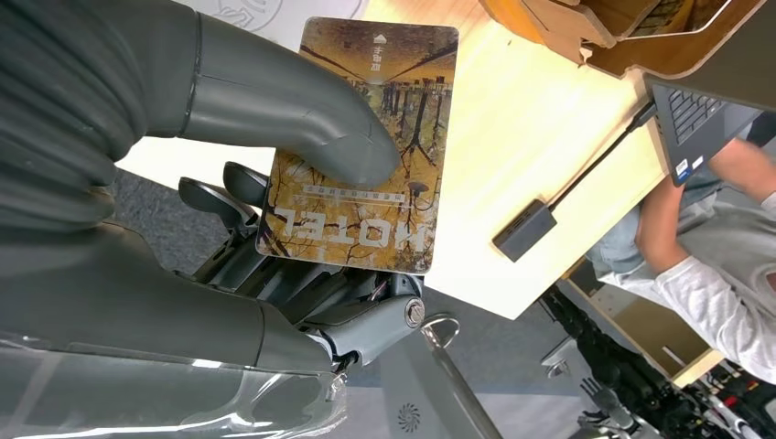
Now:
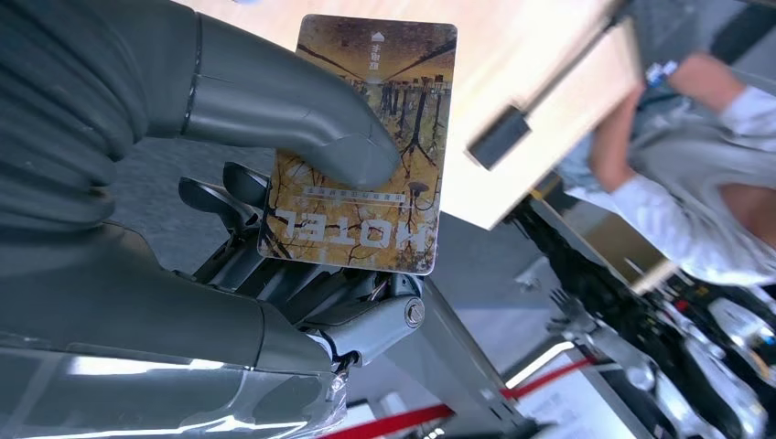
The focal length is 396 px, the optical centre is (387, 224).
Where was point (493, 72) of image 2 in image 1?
[519, 169]
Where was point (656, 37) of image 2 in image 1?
[681, 134]
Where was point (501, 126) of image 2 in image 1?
[527, 219]
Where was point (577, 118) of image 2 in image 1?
[605, 210]
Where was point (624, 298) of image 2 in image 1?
[665, 392]
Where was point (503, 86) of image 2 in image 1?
[529, 184]
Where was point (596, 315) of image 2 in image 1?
[633, 410]
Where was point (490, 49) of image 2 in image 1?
[515, 148]
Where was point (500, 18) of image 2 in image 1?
[525, 120]
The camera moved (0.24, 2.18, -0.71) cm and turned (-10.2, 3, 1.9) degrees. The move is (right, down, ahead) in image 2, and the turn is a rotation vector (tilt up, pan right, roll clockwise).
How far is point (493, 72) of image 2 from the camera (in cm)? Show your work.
Match in image 1: (519, 169)
Lens distortion: small
Corrected for the turn = (519, 169) rotated by (10.2, -3, -1.9) degrees = (498, 92)
Shift in y = 92 - 72 = 20 px
Pixels from centre = 92 - 224 = -132 px
Depth = (focal length * move down - pixels from centre * move ahead) / shift = (396 * 2.18 - (-132) * (-0.71)) / 20 = (863.28 - 93.72) / 20 = 769.56 / 20 = 38.5 cm
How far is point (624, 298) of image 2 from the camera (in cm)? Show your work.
Match in image 1: (665, 392)
Lens distortion: small
Corrected for the turn = (665, 392) rotated by (10.2, -3, -1.9) degrees = (625, 302)
Shift in y = 302 - 298 = 4 px, too small to triangulate
Estimated depth ~ 173.8 cm
